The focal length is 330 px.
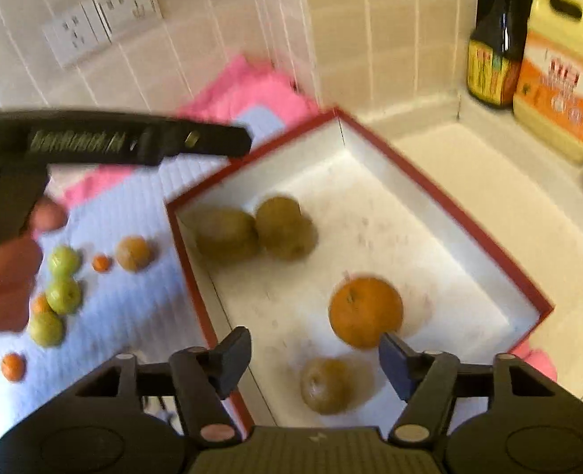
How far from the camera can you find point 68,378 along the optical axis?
0.989 feet

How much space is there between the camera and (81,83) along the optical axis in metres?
0.41

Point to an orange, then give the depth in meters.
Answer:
[364, 310], 0.232 meters

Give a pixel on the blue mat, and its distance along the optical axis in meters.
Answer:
[137, 296], 0.353 meters

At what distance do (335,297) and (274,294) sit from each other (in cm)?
8.6

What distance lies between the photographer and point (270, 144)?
36.2 cm

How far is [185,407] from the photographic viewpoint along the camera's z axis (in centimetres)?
6.3

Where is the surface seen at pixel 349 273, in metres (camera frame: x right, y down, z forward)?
(0.055, 0.034, 0.308)

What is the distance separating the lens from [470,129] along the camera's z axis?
46.1cm

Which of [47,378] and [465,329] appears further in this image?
[47,378]

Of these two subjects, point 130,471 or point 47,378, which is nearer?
point 130,471

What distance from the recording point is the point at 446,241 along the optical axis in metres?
0.28

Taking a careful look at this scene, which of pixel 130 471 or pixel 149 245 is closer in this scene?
pixel 130 471

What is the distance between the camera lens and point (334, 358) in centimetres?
26.8

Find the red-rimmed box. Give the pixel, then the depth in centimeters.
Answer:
(448, 212), 25.8 centimeters

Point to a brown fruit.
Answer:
(325, 384)

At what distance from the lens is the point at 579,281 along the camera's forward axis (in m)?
0.28

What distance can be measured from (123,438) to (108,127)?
3.88 inches

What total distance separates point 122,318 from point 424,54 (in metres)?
0.52

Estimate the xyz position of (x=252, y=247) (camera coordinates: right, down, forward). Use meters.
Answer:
(-0.040, 0.011, 0.339)

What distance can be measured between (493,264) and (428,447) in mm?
219
